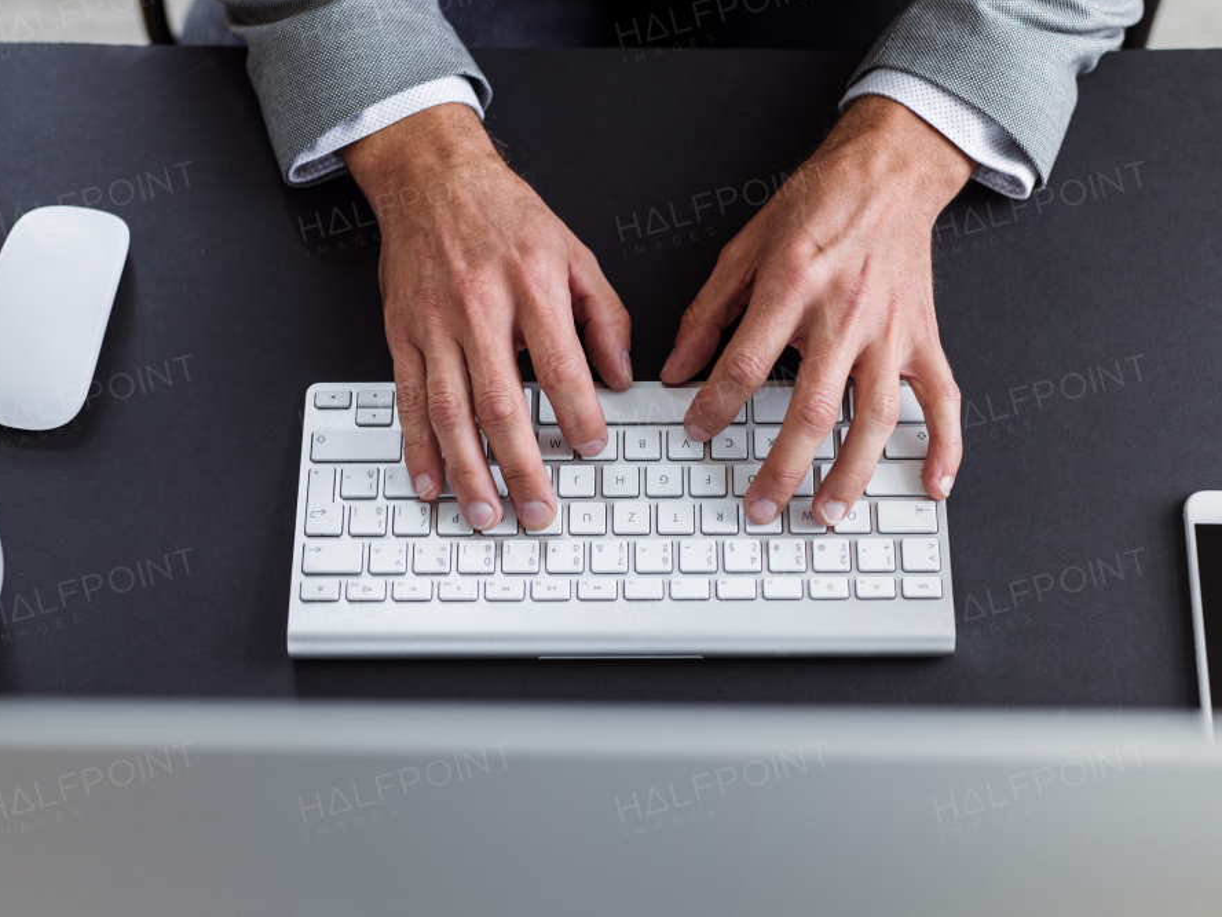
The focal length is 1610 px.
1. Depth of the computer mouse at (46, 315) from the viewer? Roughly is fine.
Looks like 72 cm.
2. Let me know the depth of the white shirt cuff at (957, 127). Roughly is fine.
Maybe 76 cm.
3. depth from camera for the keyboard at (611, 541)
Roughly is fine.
The keyboard at (611, 541) sits about 68 cm away.
